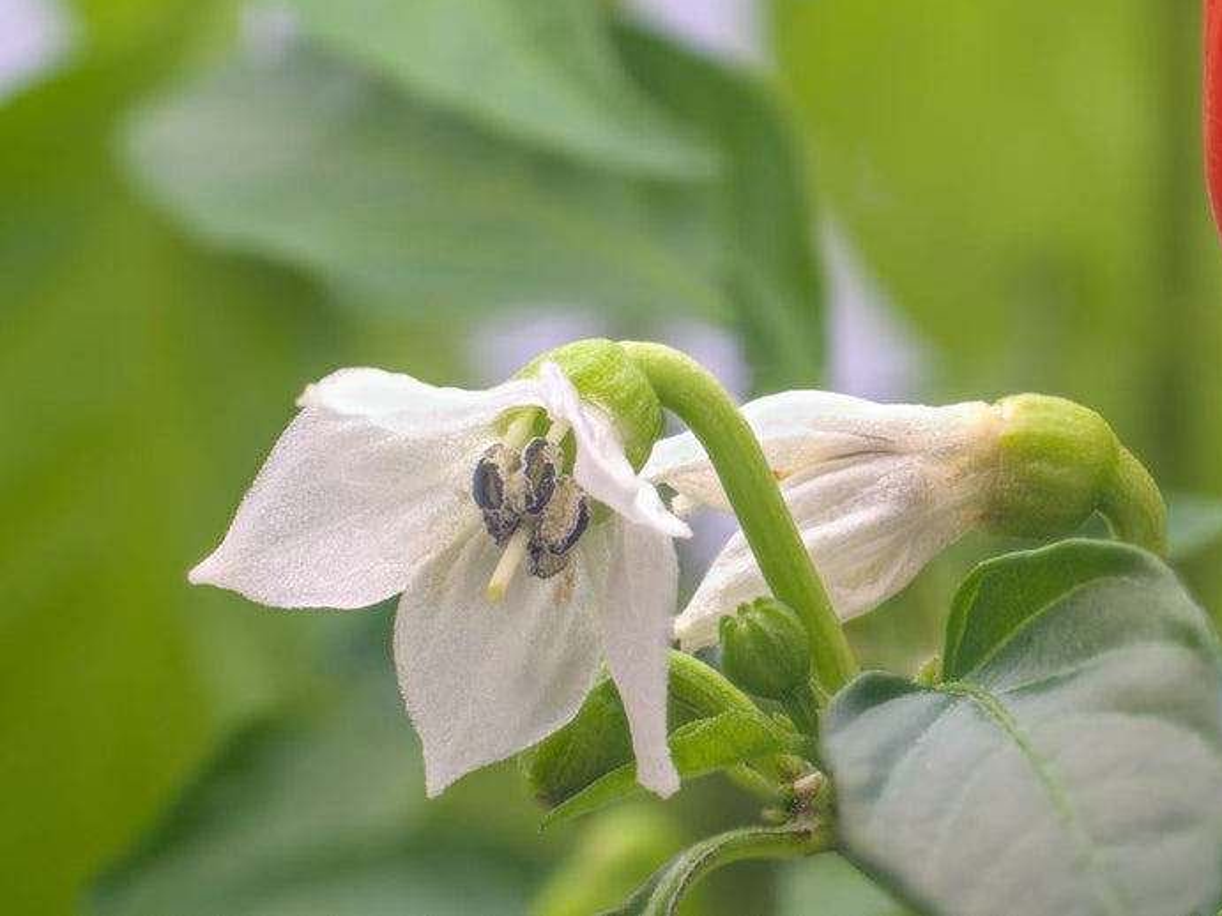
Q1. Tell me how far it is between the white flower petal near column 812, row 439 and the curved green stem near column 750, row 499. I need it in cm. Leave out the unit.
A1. 1

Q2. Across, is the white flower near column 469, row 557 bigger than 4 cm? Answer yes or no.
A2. no

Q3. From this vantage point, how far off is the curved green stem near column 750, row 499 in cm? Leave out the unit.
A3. 12

